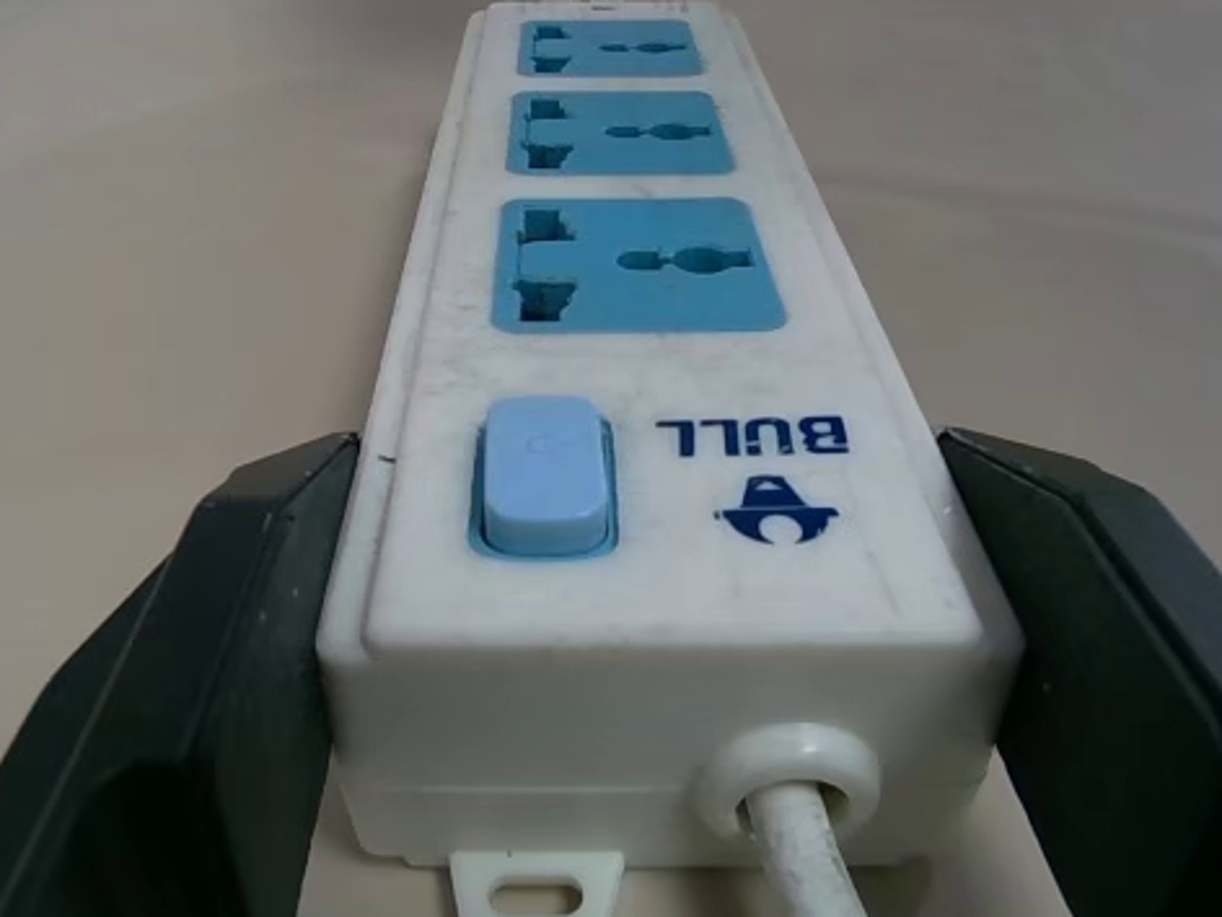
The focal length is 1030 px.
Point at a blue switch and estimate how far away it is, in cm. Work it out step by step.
Pixel: (542, 467)
Edge pixels: (480, 477), (609, 477)
Apparent size = 609 - 480 = 129 px
Physical size ≈ 1.1 cm
Distance from the camera = focal length × physical size / apparent size = 1030 × 1.1 / 129 = 8.8 cm
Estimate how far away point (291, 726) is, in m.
0.07
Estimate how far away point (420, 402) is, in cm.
10.3
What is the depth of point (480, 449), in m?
0.10
